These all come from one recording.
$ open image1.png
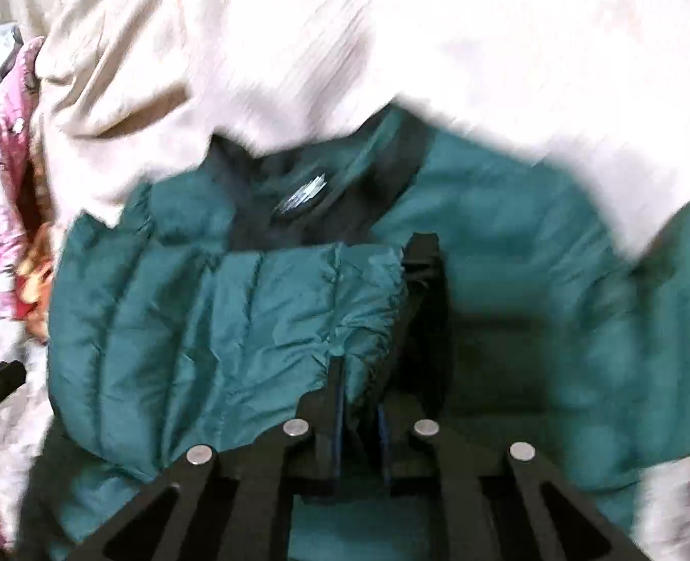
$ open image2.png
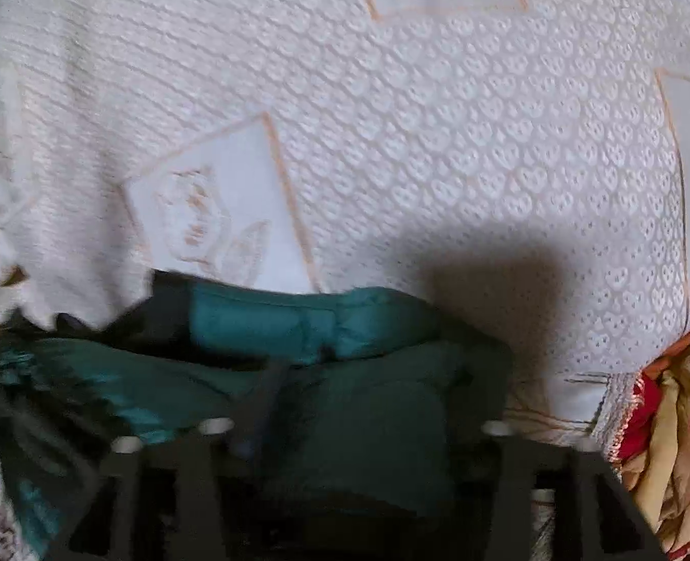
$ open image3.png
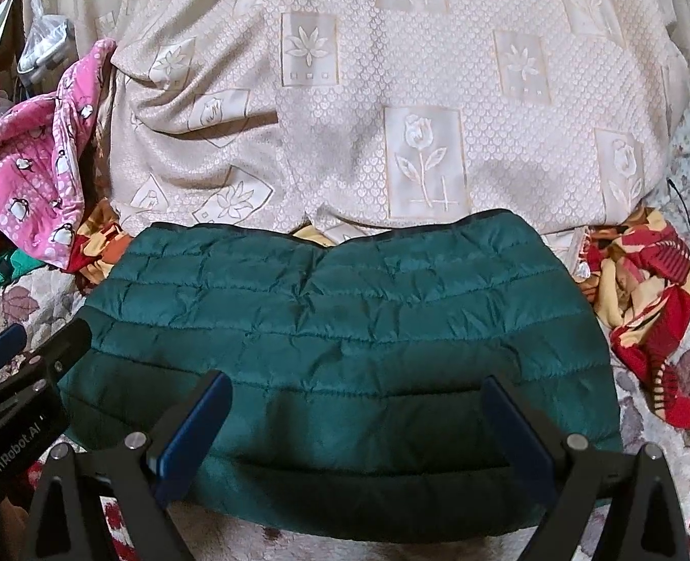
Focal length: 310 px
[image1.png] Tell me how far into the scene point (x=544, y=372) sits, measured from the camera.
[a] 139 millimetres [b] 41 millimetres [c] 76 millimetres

a

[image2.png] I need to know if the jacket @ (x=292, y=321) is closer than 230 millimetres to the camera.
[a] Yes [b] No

a

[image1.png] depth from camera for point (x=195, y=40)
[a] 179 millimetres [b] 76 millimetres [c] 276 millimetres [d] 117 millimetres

a

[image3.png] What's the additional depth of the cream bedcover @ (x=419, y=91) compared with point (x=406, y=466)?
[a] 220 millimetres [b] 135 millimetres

a

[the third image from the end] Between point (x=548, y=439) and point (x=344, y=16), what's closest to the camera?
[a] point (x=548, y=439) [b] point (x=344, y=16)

a

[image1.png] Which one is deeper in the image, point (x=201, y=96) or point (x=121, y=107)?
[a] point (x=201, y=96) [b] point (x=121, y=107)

b

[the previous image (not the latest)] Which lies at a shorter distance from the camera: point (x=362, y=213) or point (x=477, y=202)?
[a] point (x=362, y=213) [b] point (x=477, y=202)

b

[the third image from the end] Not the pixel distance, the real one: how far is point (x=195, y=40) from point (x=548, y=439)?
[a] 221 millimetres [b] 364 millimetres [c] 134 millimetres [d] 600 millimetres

b

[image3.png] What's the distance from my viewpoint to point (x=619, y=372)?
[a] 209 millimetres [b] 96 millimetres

a

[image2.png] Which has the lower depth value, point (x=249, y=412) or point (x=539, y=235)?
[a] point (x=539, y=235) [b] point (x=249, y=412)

b

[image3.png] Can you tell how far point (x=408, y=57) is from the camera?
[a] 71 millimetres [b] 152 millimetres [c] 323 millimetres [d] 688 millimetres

c

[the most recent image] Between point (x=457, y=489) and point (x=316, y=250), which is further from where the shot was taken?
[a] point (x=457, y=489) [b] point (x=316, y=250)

b

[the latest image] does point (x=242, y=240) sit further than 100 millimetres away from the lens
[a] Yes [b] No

a

